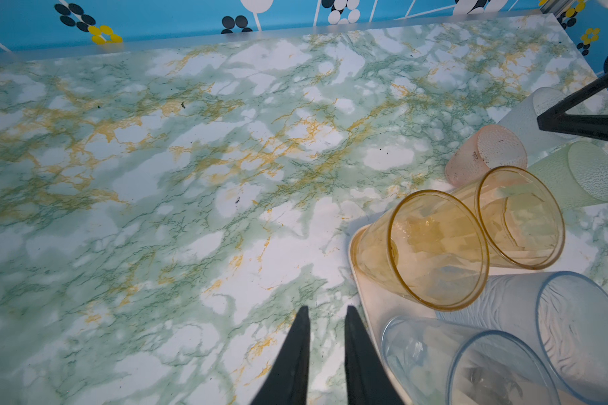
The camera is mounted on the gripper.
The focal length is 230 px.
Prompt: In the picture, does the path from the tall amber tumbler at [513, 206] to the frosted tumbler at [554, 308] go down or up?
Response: Down.

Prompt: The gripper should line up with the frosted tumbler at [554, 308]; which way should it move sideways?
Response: Right.

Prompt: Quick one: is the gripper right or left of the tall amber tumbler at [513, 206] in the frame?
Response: Left.

